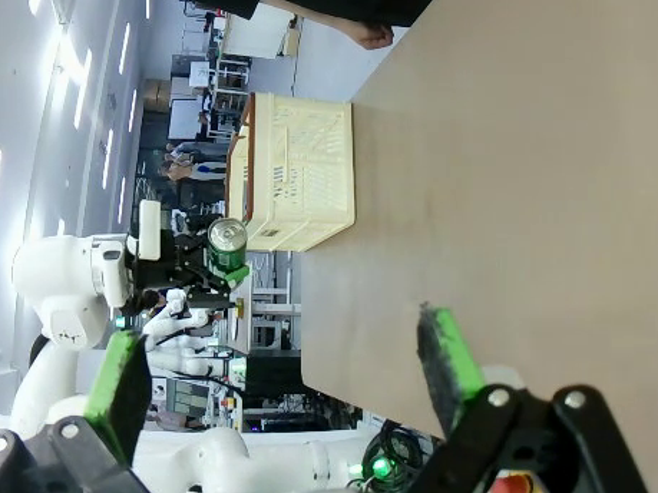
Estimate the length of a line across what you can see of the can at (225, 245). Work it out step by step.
Physical size: about 4.9 cm
Edge pixels: (210, 245), (245, 245)
Size in the image = 245 - 210 = 35 px
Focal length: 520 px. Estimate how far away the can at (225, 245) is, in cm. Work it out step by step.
Depth = focal length * physical size / size in the image = 520 * 4.9 / 35 = 72.8 cm
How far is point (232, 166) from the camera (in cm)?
131.5
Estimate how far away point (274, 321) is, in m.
4.576
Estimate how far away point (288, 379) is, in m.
2.953
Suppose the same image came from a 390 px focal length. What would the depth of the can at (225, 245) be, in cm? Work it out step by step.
Depth = focal length * physical size / size in the image = 390 * 4.9 / 35 = 54.6 cm
